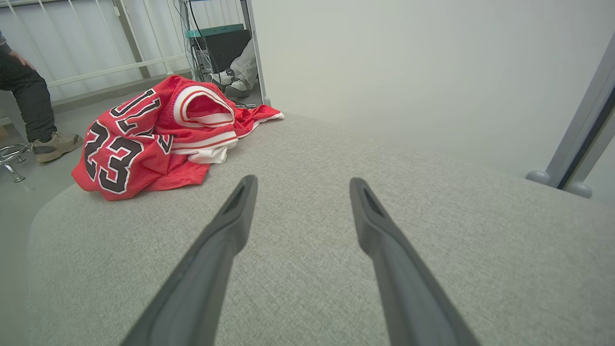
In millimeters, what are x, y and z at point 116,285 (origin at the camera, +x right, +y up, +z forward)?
(-165, -101, 198)

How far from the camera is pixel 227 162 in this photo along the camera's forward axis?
1.146ft

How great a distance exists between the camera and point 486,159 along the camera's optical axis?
21.43 inches

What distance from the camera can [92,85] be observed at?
2011 millimetres

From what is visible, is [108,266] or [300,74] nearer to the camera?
[108,266]

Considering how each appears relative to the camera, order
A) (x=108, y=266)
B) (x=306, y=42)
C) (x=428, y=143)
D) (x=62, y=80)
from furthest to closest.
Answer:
(x=62, y=80), (x=306, y=42), (x=428, y=143), (x=108, y=266)

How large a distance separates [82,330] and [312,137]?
0.357 metres

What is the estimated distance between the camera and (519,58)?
43.1cm

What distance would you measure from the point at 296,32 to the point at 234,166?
0.651m

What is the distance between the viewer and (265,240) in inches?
8.65

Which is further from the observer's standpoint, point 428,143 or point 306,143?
point 428,143

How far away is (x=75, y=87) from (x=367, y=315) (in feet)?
9.252

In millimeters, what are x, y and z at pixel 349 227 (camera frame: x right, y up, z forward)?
(41, -55, 224)

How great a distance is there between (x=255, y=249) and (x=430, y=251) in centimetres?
15.1

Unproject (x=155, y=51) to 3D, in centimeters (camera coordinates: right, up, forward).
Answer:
(-146.8, 115.5, 225.1)

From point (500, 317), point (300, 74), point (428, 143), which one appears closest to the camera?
point (500, 317)

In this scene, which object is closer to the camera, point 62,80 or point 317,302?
point 317,302

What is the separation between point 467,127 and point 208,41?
5.577 ft

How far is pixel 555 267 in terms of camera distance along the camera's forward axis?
174 mm

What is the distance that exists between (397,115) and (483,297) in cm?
57.0

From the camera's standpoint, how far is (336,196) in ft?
0.866

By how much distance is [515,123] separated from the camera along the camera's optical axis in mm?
476

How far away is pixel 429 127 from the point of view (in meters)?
0.609
